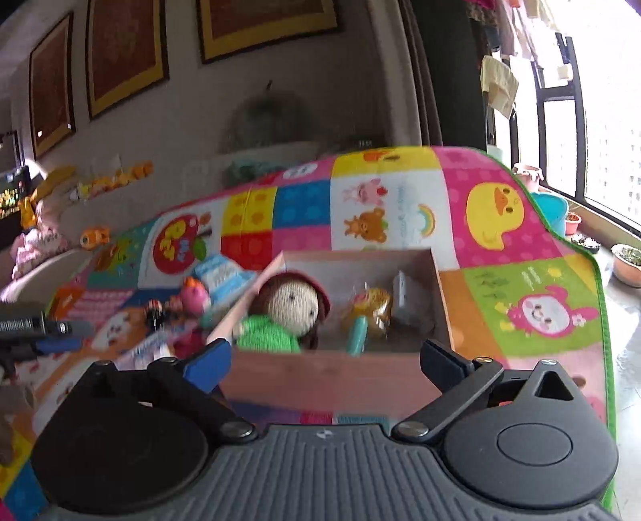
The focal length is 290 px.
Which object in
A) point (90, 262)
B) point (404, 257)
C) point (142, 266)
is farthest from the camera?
point (90, 262)

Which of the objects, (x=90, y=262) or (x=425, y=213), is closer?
(x=425, y=213)

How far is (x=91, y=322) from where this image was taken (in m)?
0.43

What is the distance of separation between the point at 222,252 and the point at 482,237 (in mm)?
450

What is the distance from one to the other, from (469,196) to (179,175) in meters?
1.19

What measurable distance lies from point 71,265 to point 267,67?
1.35 meters

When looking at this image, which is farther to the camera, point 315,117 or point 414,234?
point 315,117

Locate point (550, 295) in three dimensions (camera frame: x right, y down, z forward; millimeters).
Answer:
(312, 35, 326)

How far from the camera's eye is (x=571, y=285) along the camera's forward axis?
1.077ft

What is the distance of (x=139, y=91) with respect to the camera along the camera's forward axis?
3.977 ft

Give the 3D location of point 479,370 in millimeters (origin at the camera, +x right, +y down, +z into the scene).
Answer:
(48, 31, 81)

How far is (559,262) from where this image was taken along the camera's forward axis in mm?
378

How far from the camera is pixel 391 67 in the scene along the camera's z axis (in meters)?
0.69

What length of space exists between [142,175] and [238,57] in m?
0.79

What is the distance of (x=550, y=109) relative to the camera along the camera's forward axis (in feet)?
6.45

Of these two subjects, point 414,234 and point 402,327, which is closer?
point 402,327

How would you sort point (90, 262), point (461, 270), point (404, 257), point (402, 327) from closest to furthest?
point (402, 327), point (404, 257), point (461, 270), point (90, 262)

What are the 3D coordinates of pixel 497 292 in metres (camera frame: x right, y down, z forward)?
(0.238, 0.030, 0.362)

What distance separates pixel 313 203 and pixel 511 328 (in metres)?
0.36

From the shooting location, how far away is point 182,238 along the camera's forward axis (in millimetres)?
535

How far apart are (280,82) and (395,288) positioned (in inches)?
48.41

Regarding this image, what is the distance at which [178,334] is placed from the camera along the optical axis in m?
0.33

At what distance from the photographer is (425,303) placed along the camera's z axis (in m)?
0.32
